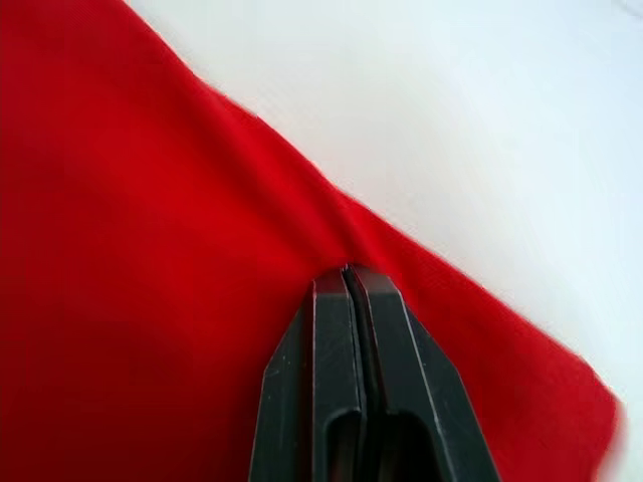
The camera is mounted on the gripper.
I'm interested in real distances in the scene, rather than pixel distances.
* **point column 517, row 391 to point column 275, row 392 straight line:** 2.3 inches
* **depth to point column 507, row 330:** 3.7 inches
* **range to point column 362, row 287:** 3.0 inches
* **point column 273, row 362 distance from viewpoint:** 2.5 inches
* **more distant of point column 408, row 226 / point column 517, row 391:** point column 408, row 226
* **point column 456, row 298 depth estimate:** 3.9 inches
